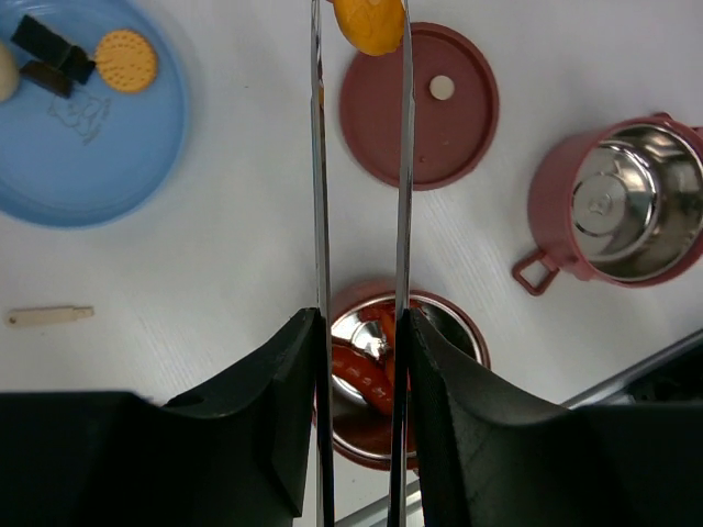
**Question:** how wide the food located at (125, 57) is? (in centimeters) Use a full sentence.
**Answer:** A grasp on the food located at (125, 57) requires a jaw opening of about 4.8 centimeters.

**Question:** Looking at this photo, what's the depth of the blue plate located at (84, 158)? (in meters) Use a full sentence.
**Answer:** Along the camera's viewing axis, the blue plate located at (84, 158) is 0.363 meters out.

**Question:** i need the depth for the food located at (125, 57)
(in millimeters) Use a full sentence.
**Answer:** The camera sees the food located at (125, 57) at a depth of 346 millimeters.

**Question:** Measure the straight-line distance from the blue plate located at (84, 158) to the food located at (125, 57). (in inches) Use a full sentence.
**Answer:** As the crow flies, the blue plate located at (84, 158) to the food located at (125, 57) is 3.6 inches.

